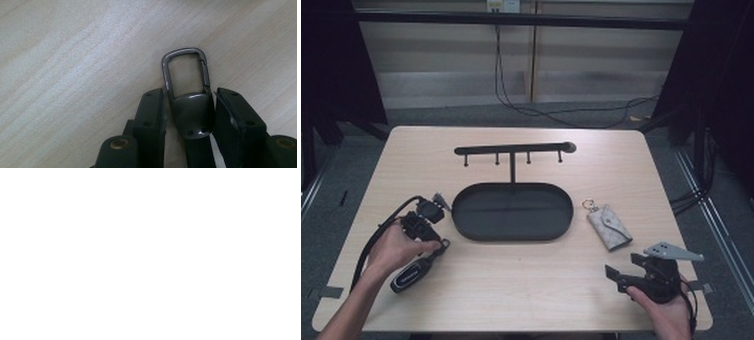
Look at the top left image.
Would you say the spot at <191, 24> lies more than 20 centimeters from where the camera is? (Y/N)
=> N.
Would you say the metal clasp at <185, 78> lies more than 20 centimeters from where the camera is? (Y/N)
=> N.
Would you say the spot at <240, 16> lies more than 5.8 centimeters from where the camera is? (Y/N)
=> Y.
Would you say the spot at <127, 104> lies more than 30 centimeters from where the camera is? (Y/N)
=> N.
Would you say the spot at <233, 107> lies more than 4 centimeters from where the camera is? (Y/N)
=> Y.
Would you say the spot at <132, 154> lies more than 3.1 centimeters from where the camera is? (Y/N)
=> Y.
